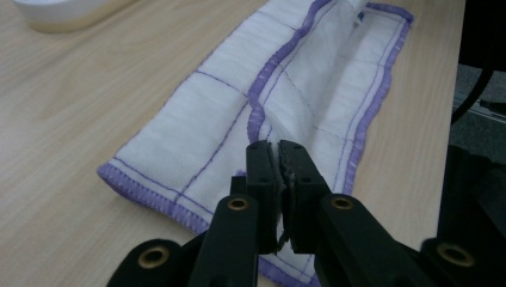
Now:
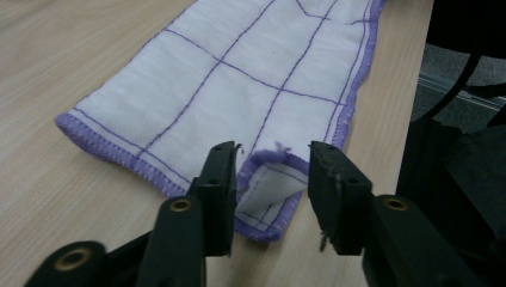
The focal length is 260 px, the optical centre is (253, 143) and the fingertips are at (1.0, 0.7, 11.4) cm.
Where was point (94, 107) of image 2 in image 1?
[132, 154]
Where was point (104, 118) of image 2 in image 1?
[141, 166]
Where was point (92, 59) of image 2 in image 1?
[128, 96]
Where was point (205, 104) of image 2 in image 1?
[239, 141]
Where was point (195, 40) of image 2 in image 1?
[225, 79]
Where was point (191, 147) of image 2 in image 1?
[226, 185]
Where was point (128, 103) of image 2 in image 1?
[163, 147]
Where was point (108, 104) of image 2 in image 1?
[144, 150]
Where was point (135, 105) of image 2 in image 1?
[170, 148]
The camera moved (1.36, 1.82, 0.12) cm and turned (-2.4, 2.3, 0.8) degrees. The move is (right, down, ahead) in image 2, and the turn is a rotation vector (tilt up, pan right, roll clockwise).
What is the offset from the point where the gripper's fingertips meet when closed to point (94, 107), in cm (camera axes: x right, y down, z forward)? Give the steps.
Match in image 1: (132, 154)
Lens distortion: small
Corrected for the turn = (132, 154) rotated by (2.4, -2.3, -0.8) degrees = (119, 145)
Shift in y = 145 − 107 = 38 px
Pixels from centre = 145 − 143 = 2 px
Depth = (focal length × move down − pixels from centre × move ahead) ÷ shift = (260 × 1.82 − 2 × 0.12) ÷ 38 = (473.2 − 0.24) ÷ 38 = 472.96 ÷ 38 = 12.4 cm
Right of the camera = (x − centre x) × depth ÷ focal length = (94 − 253) × 12.4 ÷ 260 = -7.6 cm
Down from the camera = (y − centre y) × depth ÷ focal length = (107 − 143) × 12.4 ÷ 260 = -1.7 cm
From the fingertips = (right, down, depth) − fingertips = (-7.6, -1.7, 12.4) − (1.0, 0.7, 11.4) = (-8.6, -2.4, 1.0) cm
Would the fingertips close on that exact spot? no
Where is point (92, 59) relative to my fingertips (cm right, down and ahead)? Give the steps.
Match in image 1: (128, 96)
Lens distortion: small
Corrected for the turn = (128, 96) rotated by (2.4, -2.3, -0.8) degrees = (113, 85)
Shift in y = 85 − 59 = 26 px
Pixels from centre = 85 − 143 = -58 px
Depth = (focal length × move down − pixels from centre × move ahead) ÷ shift = (260 × 1.82 − (-58) × 0.12) ÷ 26 = (473.2 − (-6.96)) ÷ 26 = 480.16 ÷ 26 = 18.5 cm
Right of the camera ≈ -11.6 cm
Down from the camera ≈ -6.1 cm
From the fingertips = (right, down, depth) − fingertips = (-11.6, -6.1, 18.5) − (1.0, 0.7, 11.4) = (-12.6, -6.8, 7.1) cm
Would the fingertips close on that exact spot? no
